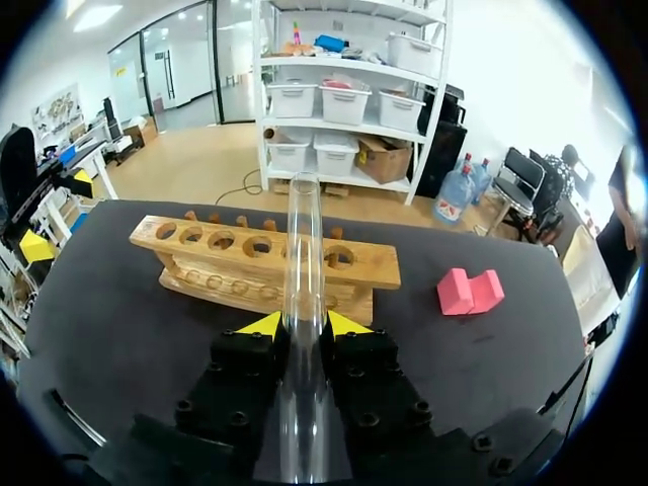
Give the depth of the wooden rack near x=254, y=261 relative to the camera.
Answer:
14.6 cm
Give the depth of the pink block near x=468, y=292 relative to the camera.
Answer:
18.0 cm
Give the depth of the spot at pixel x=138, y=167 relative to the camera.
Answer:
204.8 cm
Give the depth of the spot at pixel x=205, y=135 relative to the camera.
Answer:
259.6 cm
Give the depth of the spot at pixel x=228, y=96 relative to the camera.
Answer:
266.3 cm
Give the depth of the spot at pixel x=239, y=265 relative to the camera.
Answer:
14.7 cm
